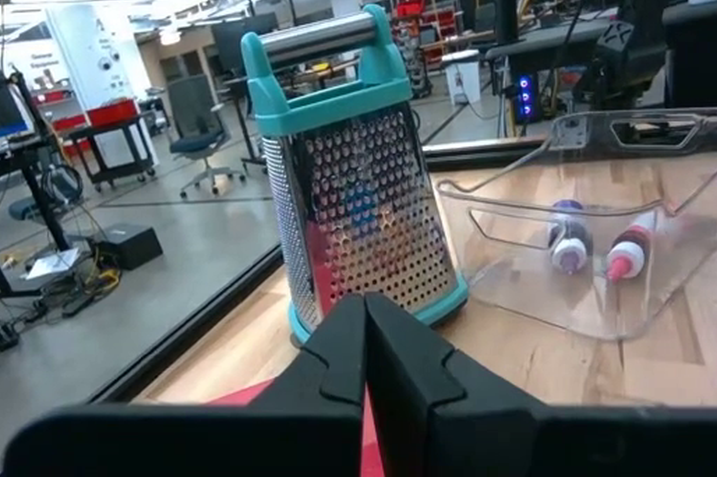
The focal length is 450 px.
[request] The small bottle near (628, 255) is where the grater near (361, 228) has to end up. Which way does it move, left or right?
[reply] right
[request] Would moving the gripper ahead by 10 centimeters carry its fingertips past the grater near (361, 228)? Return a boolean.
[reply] false
